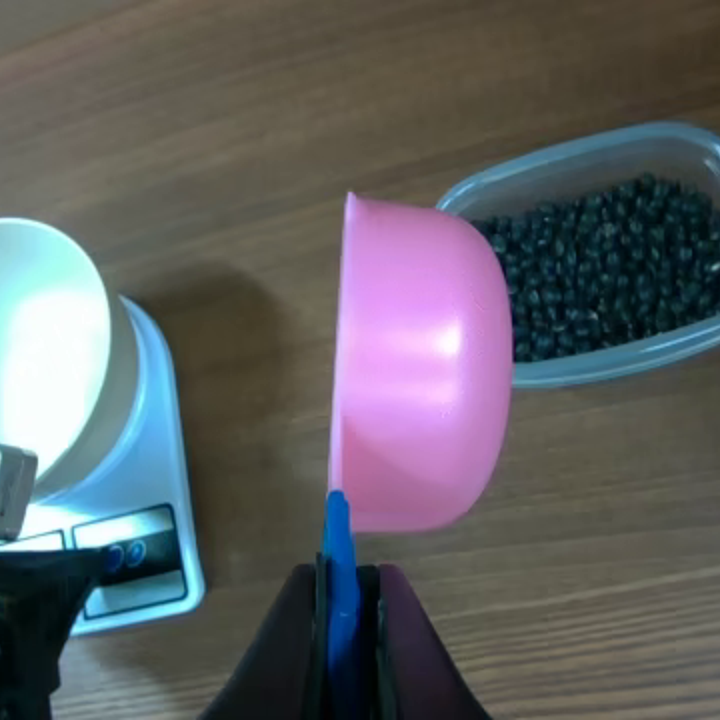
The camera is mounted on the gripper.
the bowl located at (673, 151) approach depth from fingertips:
274 mm
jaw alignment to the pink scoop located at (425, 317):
right: 13 mm / up: 32 mm
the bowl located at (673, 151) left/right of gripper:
right
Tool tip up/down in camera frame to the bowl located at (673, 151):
up
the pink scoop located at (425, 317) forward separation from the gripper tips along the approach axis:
30 mm
